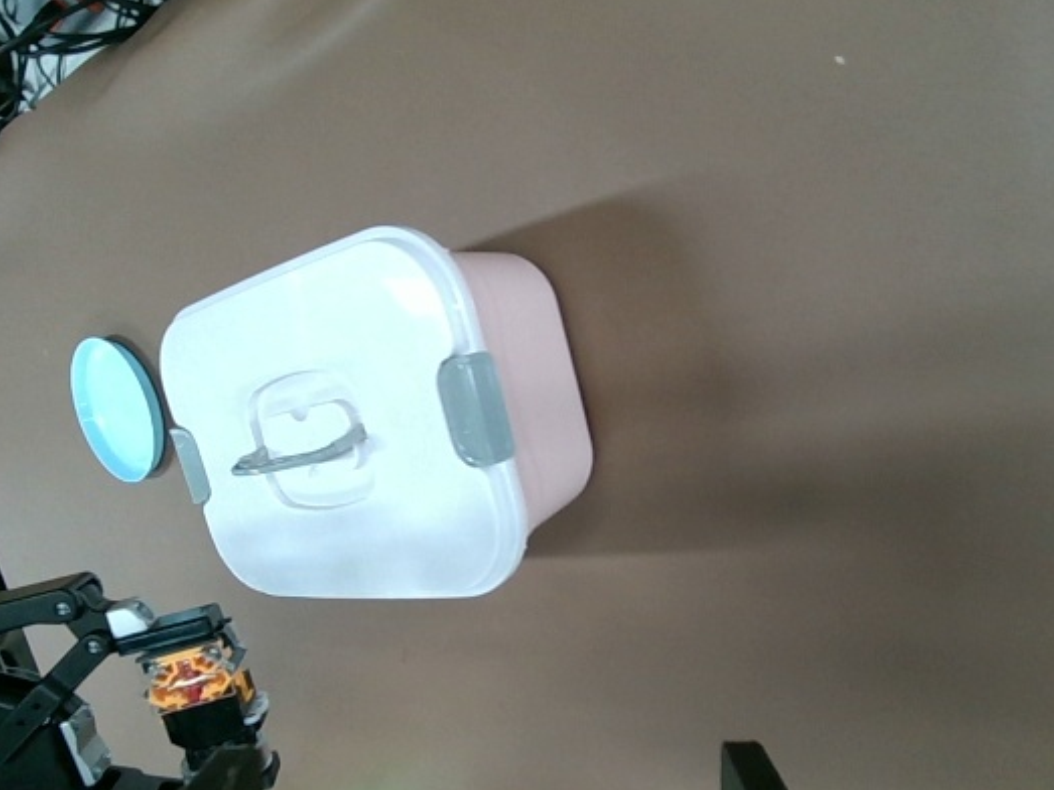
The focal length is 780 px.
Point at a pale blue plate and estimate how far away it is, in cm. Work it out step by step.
Location: (115, 396)
Endpoints: (90, 339), (145, 476)
Size in the image = √((145 - 90)² + (476 - 339)²) = 148 px
Actual size ≈ 17.9 cm
Distance from the camera = focal length × actual size / size in the image = 780 × 17.9 / 148 = 94.3 cm
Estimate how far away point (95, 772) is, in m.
0.348
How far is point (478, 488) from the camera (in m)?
0.468
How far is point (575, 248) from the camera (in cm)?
56.1
